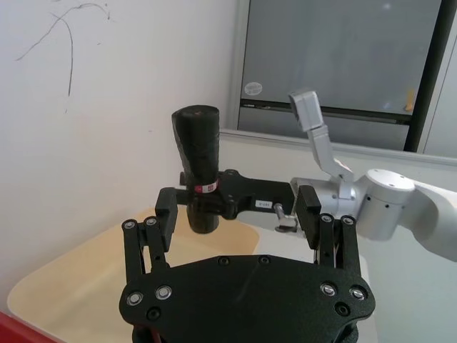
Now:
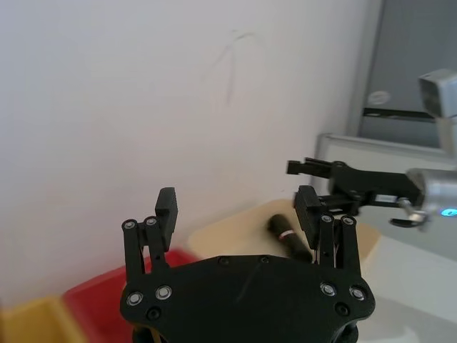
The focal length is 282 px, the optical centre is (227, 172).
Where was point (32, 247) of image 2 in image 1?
out of view
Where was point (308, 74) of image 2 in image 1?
[178, 61]
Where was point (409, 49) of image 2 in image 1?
[276, 42]
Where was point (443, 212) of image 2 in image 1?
hidden
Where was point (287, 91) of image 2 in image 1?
[154, 79]
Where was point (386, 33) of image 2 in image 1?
[256, 24]
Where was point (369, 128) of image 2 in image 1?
[247, 118]
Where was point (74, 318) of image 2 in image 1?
out of view
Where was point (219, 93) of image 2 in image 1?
[53, 81]
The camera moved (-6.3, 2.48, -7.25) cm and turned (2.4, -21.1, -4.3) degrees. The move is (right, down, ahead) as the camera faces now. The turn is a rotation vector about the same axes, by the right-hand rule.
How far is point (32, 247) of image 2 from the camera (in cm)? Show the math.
In image 1: out of view, so can't triangulate
Depth ~ 34.2 cm
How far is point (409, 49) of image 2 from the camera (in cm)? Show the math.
In image 1: (276, 42)
Lens distortion: small
Corrected for the turn = (276, 42) rotated by (-2.4, 21.1, 4.3) degrees = (405, 46)
Disparity in x = 405 - 409 = -4 px, too small to triangulate
Depth ~ 92.8 cm
